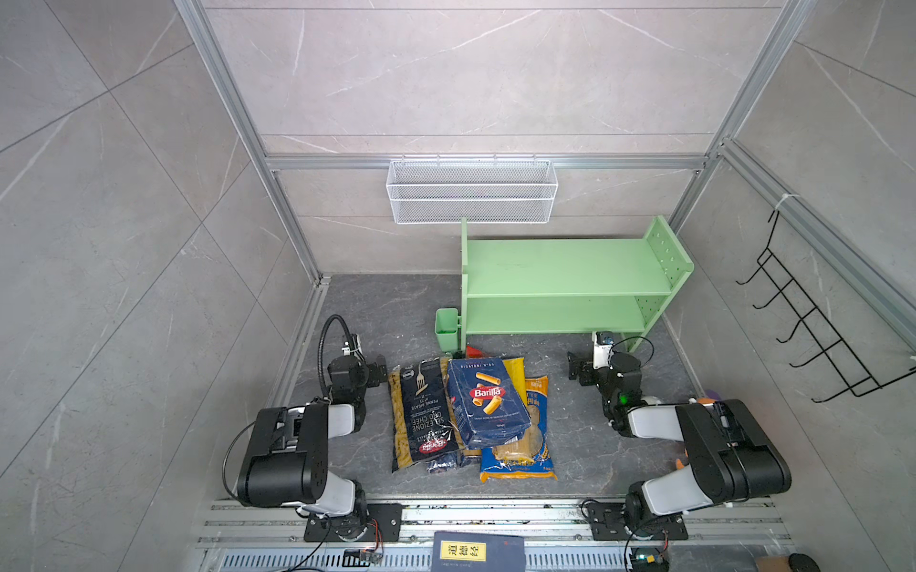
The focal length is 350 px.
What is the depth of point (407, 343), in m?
1.05
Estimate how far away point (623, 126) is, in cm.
88.2
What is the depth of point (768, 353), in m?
0.79
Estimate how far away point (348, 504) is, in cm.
63.4
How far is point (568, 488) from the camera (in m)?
0.80
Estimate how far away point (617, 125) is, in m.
0.88
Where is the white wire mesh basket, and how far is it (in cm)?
(530, 198), 89.6 cm
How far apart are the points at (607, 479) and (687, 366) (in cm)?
47.6
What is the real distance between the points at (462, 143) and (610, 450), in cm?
86.1
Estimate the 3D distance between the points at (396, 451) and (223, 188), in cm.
73.3
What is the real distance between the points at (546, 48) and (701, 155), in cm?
52.0
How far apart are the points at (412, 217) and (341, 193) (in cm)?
23.8
